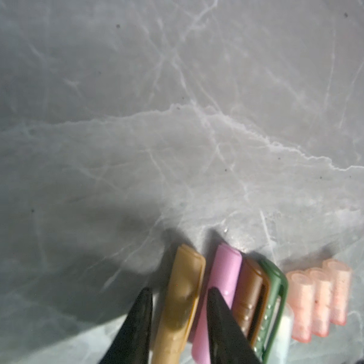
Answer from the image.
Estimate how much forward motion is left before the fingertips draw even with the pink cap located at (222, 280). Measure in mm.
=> 7 mm
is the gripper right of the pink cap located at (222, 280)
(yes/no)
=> no
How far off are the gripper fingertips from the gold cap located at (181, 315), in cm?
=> 0.5 cm
